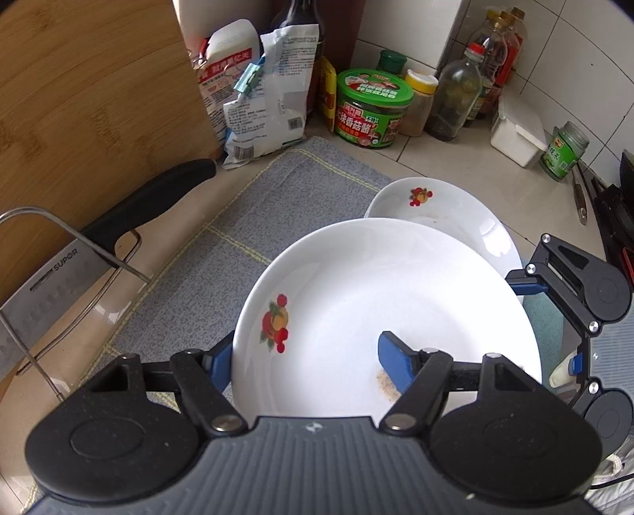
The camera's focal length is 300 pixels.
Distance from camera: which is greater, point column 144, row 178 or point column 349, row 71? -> Looks like point column 349, row 71.
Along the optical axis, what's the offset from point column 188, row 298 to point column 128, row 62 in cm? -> Close to -9.0 cm.
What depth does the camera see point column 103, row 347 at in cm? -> Roughly 19.9 cm.
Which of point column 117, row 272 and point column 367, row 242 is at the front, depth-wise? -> Should be point column 367, row 242.
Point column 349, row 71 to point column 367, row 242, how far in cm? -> Straight line: 30.6 cm.
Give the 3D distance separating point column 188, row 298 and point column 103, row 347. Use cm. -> They're about 9.1 cm apart.
